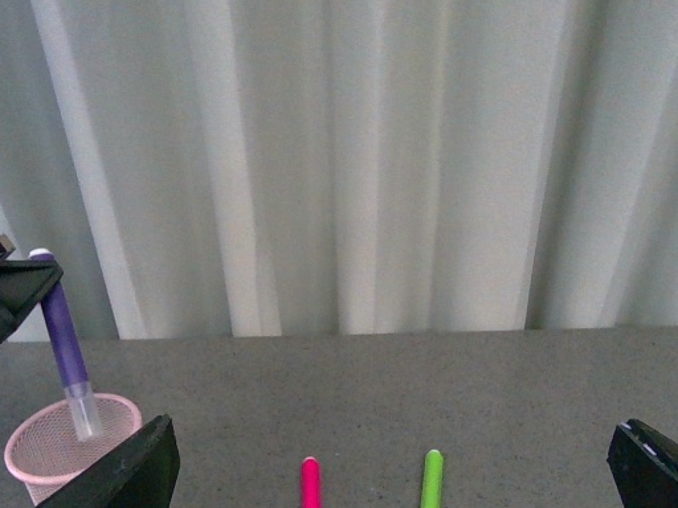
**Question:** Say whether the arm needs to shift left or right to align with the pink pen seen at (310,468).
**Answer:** Left

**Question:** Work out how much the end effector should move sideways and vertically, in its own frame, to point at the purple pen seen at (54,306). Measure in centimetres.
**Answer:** 19.3 centimetres to the left, then 9.4 centimetres down

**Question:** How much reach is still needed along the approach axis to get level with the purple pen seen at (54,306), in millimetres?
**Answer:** 219 millimetres

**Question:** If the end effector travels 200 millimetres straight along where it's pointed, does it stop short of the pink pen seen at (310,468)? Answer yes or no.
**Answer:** Yes

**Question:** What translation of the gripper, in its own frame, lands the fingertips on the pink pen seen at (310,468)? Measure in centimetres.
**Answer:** 3.6 centimetres to the left, then 27.9 centimetres down, then 25.8 centimetres forward

